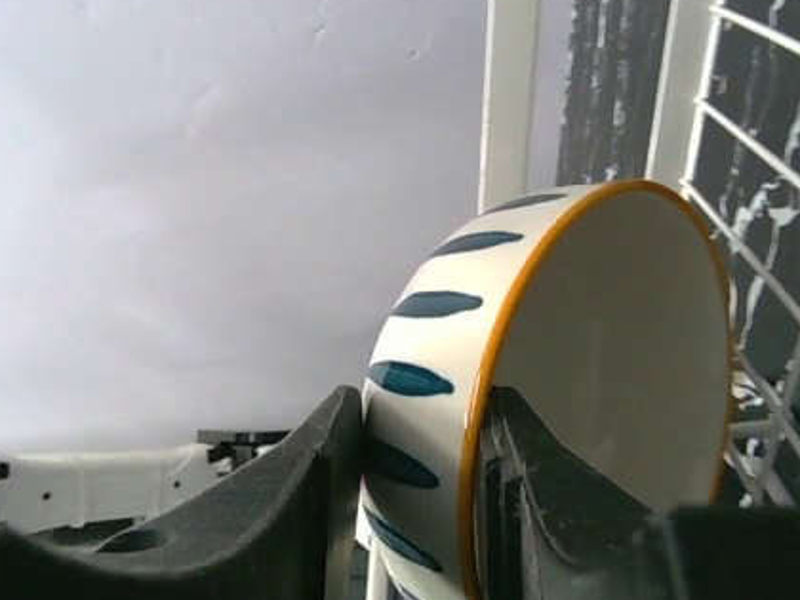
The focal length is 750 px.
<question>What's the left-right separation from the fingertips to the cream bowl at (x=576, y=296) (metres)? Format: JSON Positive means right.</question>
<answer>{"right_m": 0.04}</answer>
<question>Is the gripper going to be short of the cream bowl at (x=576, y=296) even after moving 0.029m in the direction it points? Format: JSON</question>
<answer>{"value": true}</answer>
